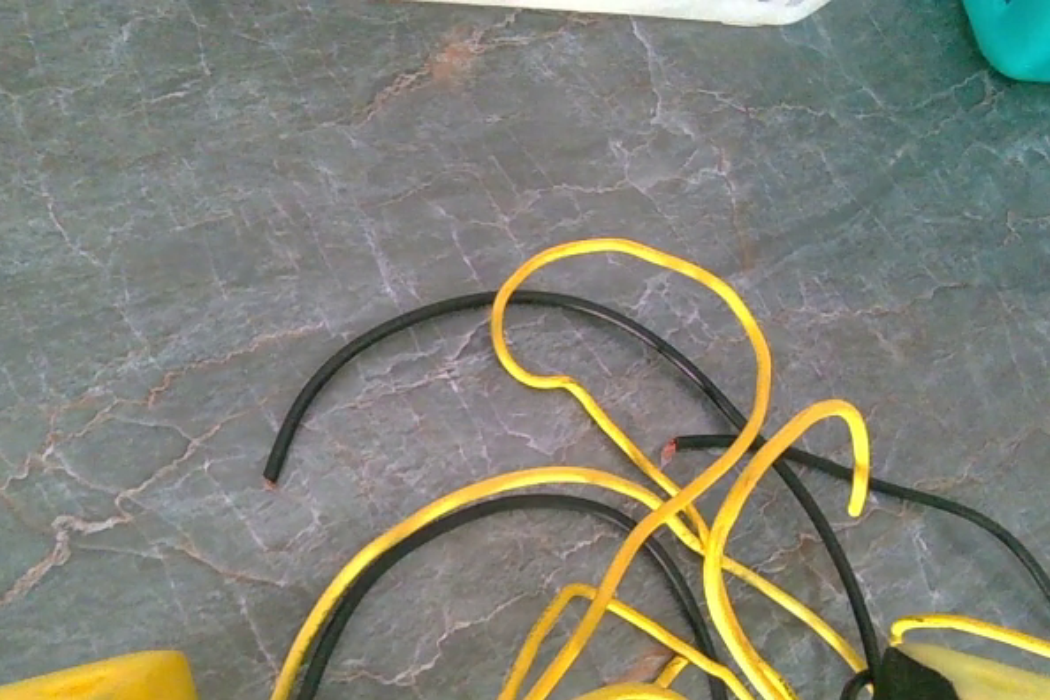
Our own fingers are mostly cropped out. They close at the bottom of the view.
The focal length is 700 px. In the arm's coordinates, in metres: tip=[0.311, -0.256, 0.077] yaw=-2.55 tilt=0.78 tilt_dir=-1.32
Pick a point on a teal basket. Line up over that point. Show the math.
Teal basket: pixel (1034, 39)
Where the gripper would land: (443, 659)
Error right in the picture ≈ 0.188 m
Error up in the picture ≈ 0.190 m
Picture right, in the arm's axes = (cos(yaw), sin(yaw)) = (cos(-2.55), sin(-2.55)) = (-0.830, -0.558)
Picture up, in the arm's axes = (-sin(yaw), cos(yaw)) = (0.558, -0.830)
Move = error right × picture right + error up × picture up = 0.188 × (-0.830, -0.558) + 0.190 × (0.558, -0.830) = (-0.050, -0.263) m
New position = tip + move = (0.311, -0.256) + (-0.050, -0.263) = (0.261, -0.519) m
Distance to move = √((-0.050)² + (-0.263)²) = 0.268 m
Already lined up (within 0.02 m)? 0.268 ≥ 0.02, so no
